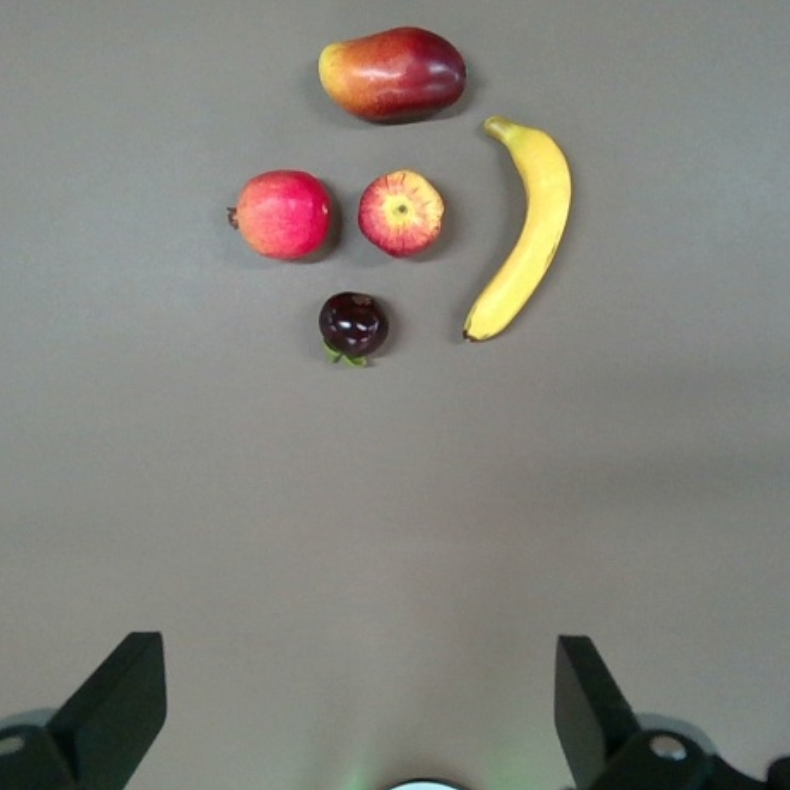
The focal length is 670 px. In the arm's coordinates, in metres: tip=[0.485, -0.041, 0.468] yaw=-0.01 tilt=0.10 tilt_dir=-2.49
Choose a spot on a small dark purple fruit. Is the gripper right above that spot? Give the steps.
Small dark purple fruit: at (352, 317)
Going straight down, the gripper lands at: (430, 408)
Error right in the picture ~ -0.064 m
Error up in the picture ~ 0.086 m
Picture right, in the arm's axes = (cos(yaw), sin(yaw)) = (cos(-0.01), sin(-0.01)) = (1.000, -0.010)
Picture up, in the arm's axes = (-sin(yaw), cos(yaw)) = (0.010, 1.000)
Move = error right * picture right + error up * picture up = -0.064 * (1.000, -0.010) + 0.086 * (0.010, 1.000) = (-0.063, 0.087) m
Goal = tip + move = (0.485, -0.041) + (-0.063, 0.087) = (0.422, 0.046) m
Length of the move = sqrt((-0.063)**2 + 0.087**2) = 0.107 m
Lined up (within 0.02 m)? 0.107 >= 0.02, so no
